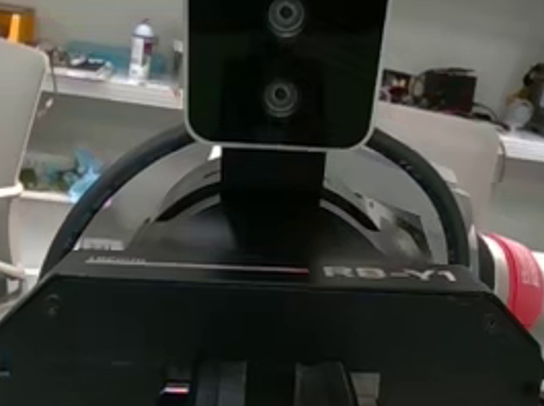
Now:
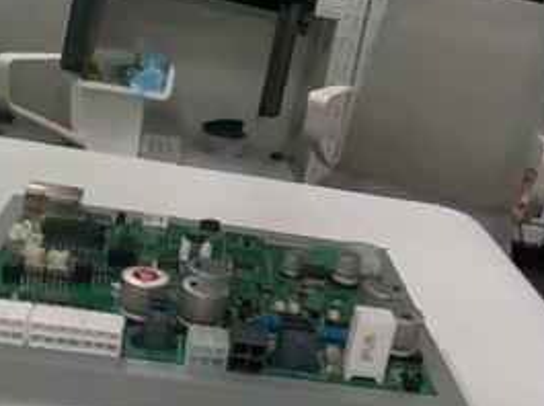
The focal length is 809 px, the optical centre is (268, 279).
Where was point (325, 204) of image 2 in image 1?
hidden
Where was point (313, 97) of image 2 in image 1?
hidden
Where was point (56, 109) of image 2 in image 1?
out of view
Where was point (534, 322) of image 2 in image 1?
out of view
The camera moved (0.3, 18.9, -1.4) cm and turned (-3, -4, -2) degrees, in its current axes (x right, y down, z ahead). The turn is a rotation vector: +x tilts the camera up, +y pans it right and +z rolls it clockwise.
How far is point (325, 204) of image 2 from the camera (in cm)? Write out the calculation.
Same point in image 1: hidden, so can't triangulate
Estimated depth ≈ 97.2 cm
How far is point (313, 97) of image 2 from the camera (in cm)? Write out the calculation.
Same point in image 1: hidden, so can't triangulate
Estimated depth ≈ 178.7 cm
